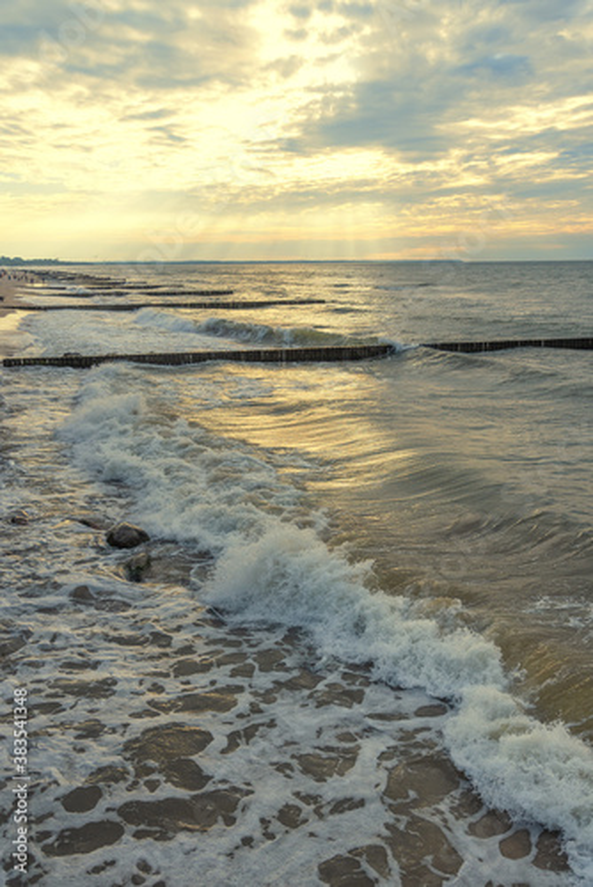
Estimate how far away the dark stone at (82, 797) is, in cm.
388.1
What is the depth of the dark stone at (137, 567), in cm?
705.9
